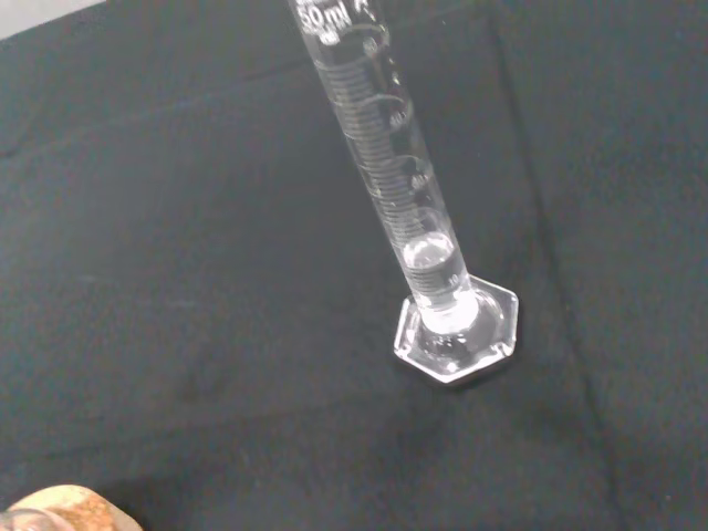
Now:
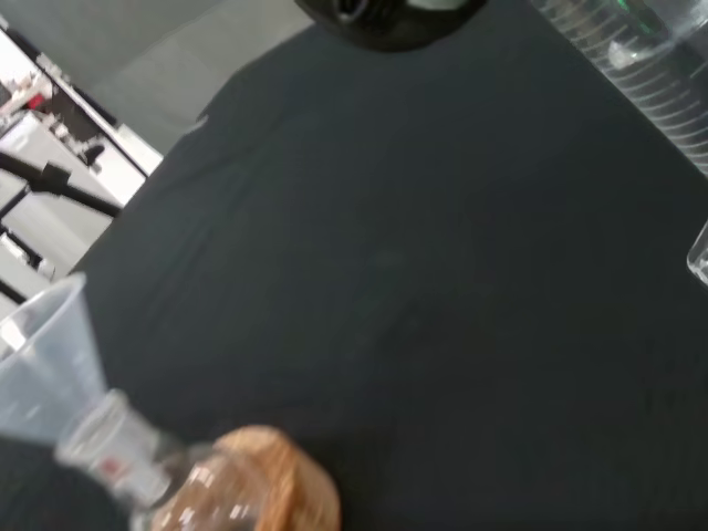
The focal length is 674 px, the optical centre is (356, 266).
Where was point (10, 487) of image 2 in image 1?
out of view
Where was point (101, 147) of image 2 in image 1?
out of view
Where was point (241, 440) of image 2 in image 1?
[55, 495]
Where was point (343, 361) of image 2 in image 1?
[143, 405]
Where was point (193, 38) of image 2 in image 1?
out of view
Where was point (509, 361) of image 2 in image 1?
[297, 407]
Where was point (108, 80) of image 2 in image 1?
out of view
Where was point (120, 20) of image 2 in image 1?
out of view
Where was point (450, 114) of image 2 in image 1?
[231, 159]
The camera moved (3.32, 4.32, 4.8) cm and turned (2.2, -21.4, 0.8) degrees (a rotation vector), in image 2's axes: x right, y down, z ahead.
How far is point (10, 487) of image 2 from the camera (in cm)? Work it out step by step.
Match in image 1: out of view, so can't triangulate
Estimated depth ~ 44.3 cm
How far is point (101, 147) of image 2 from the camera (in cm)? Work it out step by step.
Match in image 1: out of view, so can't triangulate
Estimated depth ~ 343.6 cm
